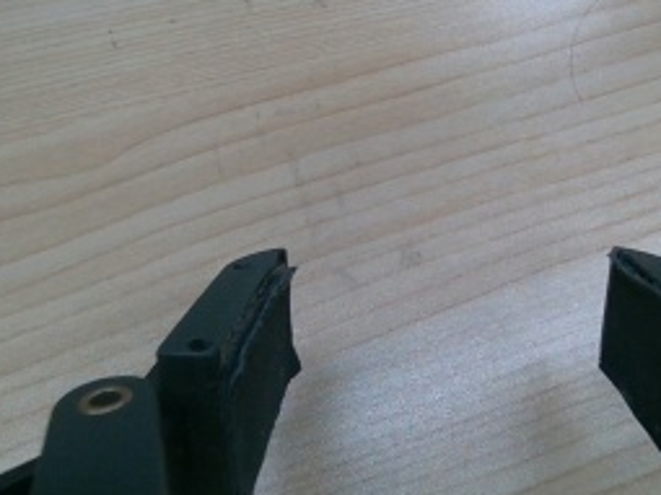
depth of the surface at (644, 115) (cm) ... 14.9
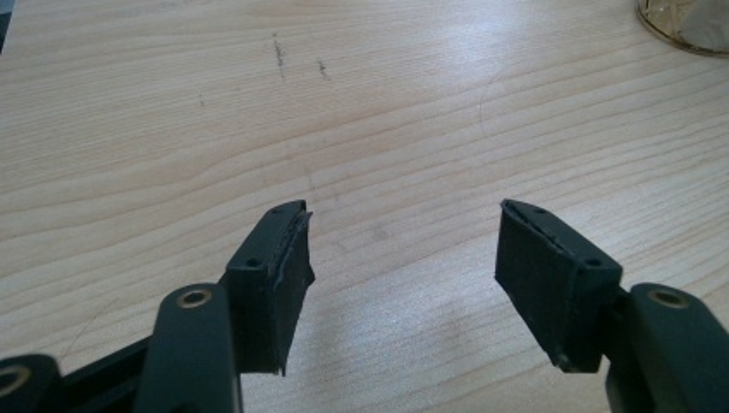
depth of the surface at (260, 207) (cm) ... 15.6
